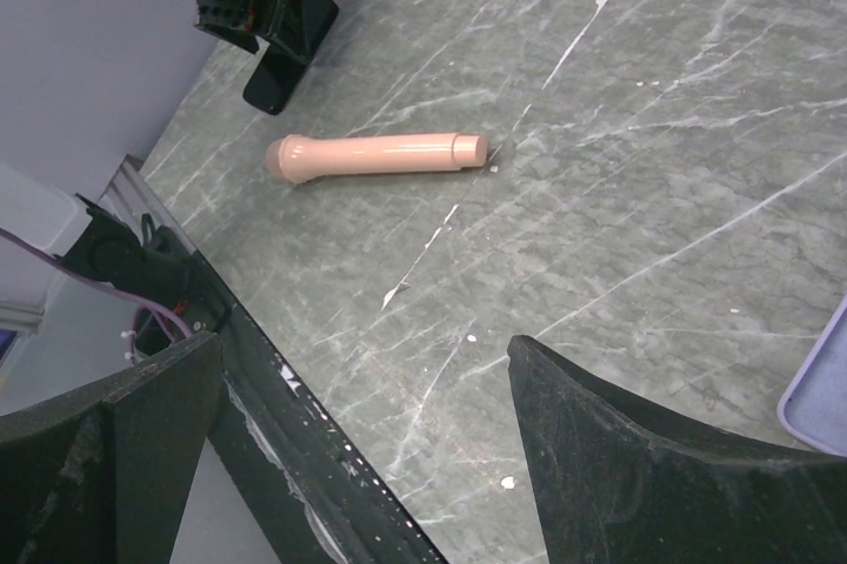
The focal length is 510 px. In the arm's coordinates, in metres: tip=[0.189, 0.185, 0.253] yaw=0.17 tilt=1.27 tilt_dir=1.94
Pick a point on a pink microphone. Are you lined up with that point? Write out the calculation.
Pink microphone: at (301, 158)
Spot straight below the gripper: (574, 410)
Offset right in the picture ≈ -0.217 m
Offset up in the picture ≈ 0.247 m
Picture right, in the arm's axes = (cos(yaw), sin(yaw)) = (cos(0.17), sin(0.17)) = (0.986, 0.169)
Picture up, in the arm's axes = (-sin(yaw), cos(yaw)) = (-0.169, 0.986)
Move = offset right * picture right + offset up * picture up = -0.217 * (0.986, 0.169) + 0.247 * (-0.169, 0.986) = (-0.256, 0.207) m
Goal = tip + move = (0.189, 0.185) + (-0.256, 0.207) = (-0.067, 0.392) m
Length of the move = sqrt((-0.256)^2 + 0.207^2) = 0.329 m
Lined up (within 0.02 m)? 0.329 >= 0.02, so no
